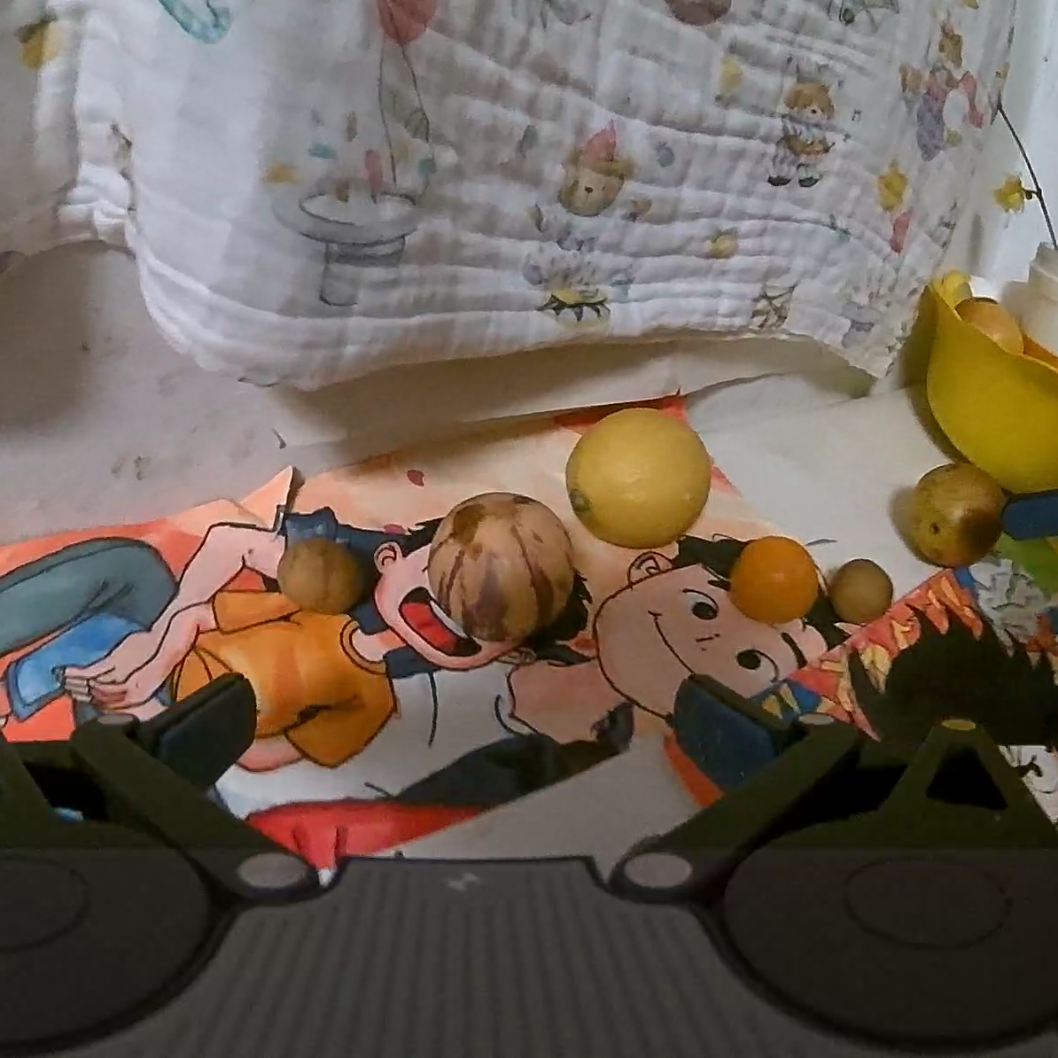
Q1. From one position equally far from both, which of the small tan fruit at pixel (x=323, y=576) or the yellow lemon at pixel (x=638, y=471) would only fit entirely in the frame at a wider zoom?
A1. the yellow lemon

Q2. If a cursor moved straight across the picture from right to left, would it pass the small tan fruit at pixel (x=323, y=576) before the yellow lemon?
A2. no

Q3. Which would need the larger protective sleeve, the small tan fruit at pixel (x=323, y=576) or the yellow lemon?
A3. the yellow lemon

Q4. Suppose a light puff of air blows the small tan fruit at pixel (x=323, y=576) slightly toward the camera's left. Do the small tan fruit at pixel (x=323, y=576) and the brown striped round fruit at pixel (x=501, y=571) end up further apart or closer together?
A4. further apart

